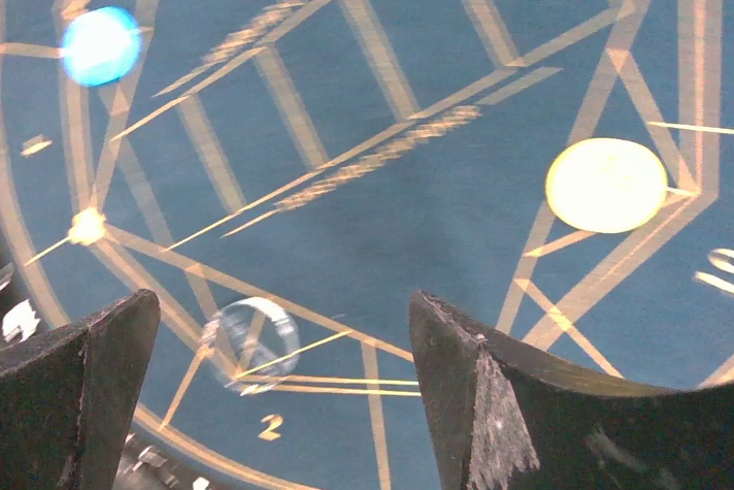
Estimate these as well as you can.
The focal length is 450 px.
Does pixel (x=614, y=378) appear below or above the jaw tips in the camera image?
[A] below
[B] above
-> [A] below
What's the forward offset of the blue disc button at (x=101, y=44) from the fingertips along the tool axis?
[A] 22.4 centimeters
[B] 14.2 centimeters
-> [A] 22.4 centimeters
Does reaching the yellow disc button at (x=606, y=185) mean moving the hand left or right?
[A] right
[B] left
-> [A] right
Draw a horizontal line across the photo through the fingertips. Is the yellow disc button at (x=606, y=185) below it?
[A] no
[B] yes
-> [A] no
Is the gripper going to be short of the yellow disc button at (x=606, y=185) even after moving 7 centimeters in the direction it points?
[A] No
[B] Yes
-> [B] Yes
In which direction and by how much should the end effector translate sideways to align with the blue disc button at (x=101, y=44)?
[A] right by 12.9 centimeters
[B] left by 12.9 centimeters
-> [B] left by 12.9 centimeters
